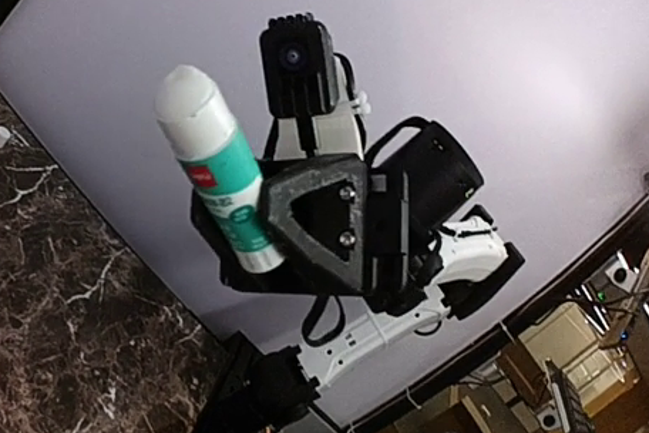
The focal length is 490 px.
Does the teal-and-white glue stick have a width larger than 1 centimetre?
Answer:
Yep.
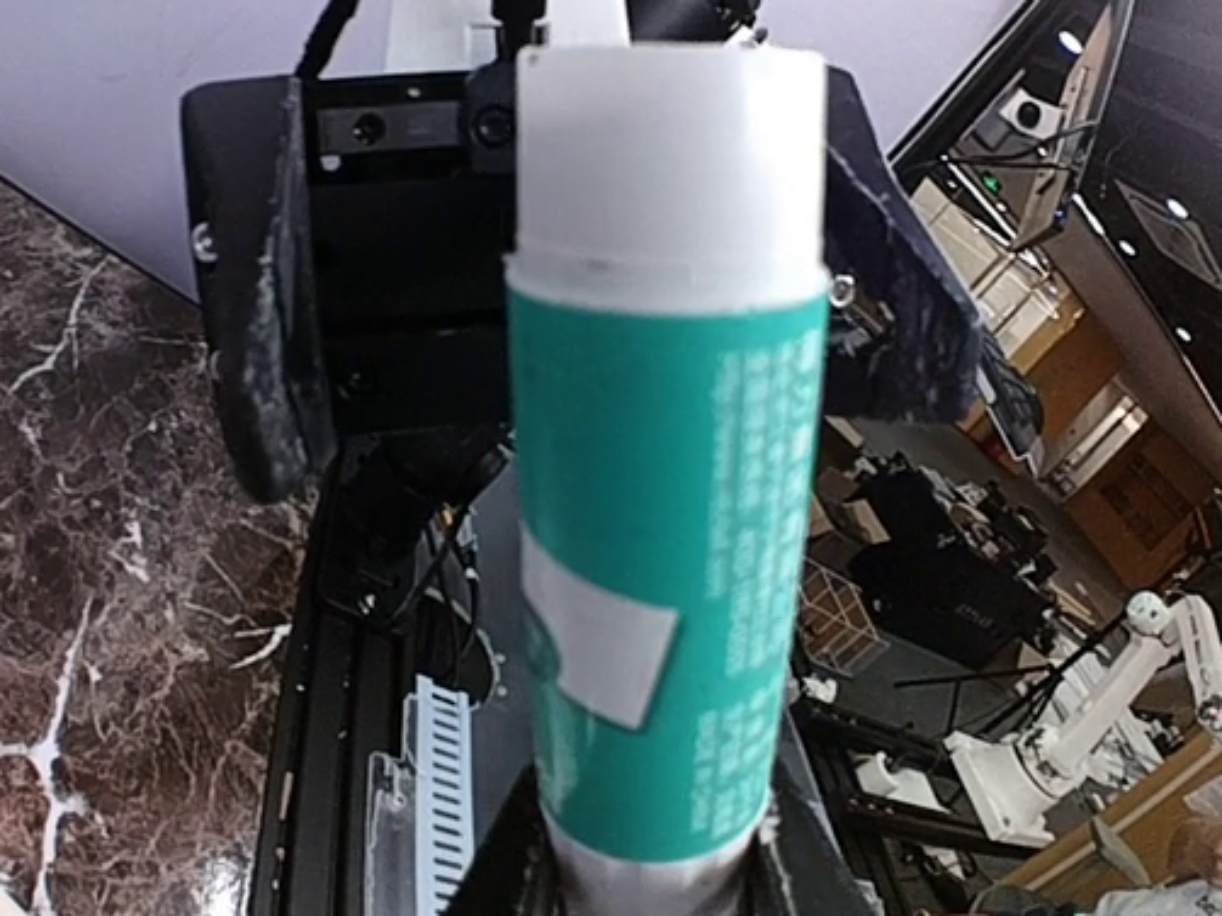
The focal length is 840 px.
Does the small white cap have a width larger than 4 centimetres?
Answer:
Nope.
